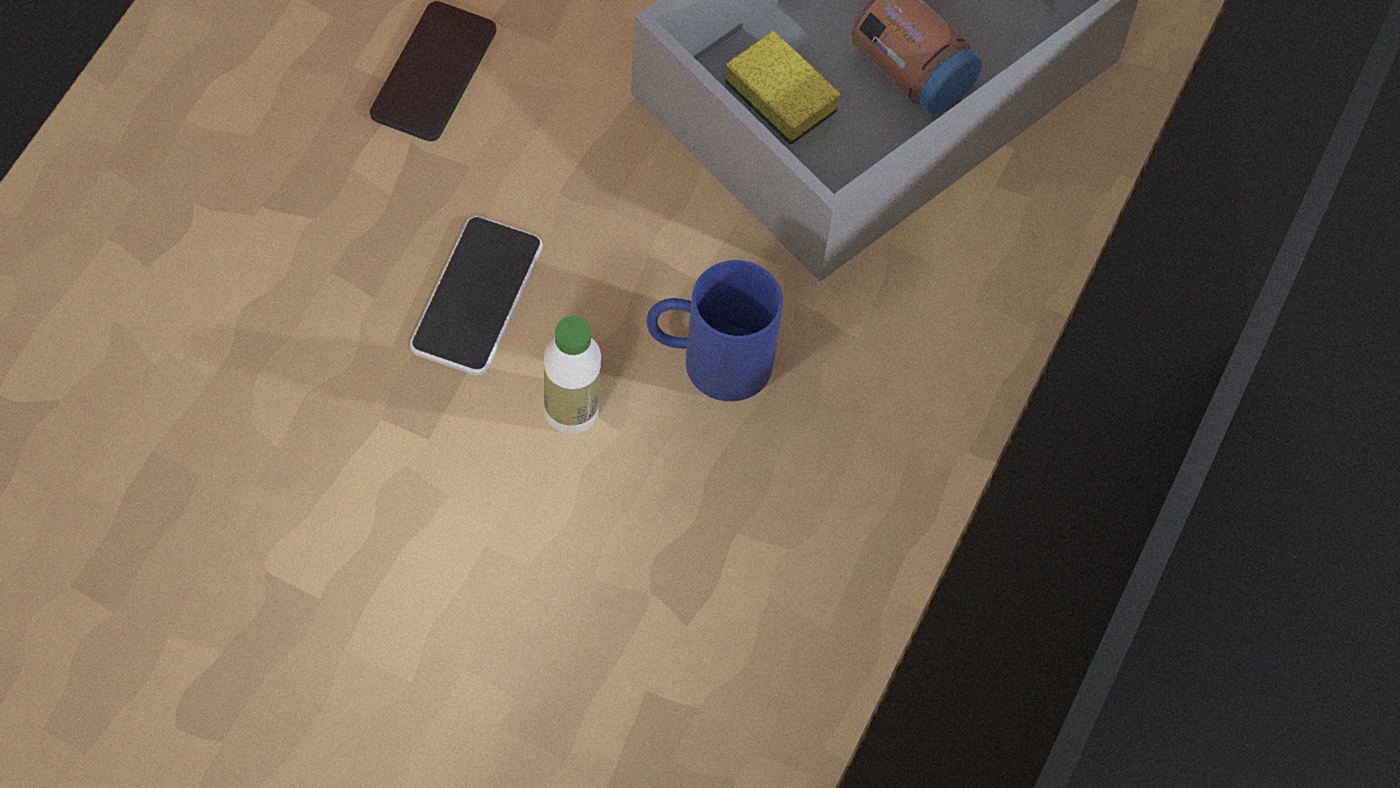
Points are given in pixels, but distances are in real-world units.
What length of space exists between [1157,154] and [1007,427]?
132.3 centimetres

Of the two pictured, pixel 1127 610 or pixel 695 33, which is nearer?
pixel 1127 610

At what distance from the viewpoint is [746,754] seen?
2.26 meters

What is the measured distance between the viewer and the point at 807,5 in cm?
261.1

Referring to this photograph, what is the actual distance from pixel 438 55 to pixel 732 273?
39.0 centimetres

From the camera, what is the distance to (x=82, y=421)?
2368mm

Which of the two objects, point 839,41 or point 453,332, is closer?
point 453,332

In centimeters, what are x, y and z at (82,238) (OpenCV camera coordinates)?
(-54.5, -13.7, 245.3)

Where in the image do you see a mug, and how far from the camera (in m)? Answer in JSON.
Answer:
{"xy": [733, 312], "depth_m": 2.421}

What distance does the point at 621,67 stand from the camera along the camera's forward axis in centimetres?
257.0

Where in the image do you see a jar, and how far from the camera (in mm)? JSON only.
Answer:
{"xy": [917, 52], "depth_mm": 2509}

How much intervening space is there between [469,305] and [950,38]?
500mm

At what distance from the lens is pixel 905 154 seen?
239.8 centimetres

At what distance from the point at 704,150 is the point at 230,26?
459mm

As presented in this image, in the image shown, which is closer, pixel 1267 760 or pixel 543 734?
pixel 543 734

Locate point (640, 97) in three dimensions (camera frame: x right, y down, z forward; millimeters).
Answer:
(-54, -271, 2544)

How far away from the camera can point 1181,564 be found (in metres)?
3.37

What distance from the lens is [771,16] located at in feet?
8.54

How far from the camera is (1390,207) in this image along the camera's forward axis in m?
3.63
